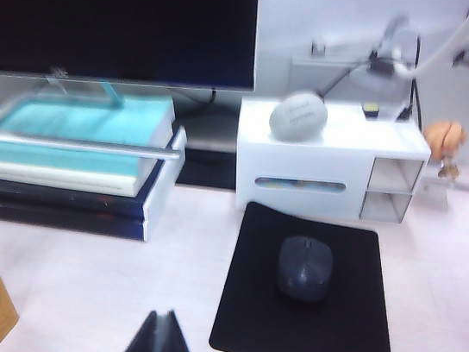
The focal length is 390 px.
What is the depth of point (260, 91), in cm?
66.4
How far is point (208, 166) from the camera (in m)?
0.674
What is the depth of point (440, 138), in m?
0.519
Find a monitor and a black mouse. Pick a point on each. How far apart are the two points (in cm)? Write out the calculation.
Monitor: pixel (167, 22), depth ≈ 46.6 cm
Black mouse: pixel (305, 267), depth ≈ 44.9 cm
Offset in the image plane ≈ 32.8 cm
Depth offset = 46.6 - 44.9 = 1.7 cm
Straight-line distance = √(offset in the image plane² + depth offset²) = √(32.8² + 1.7²) = 32.8 cm
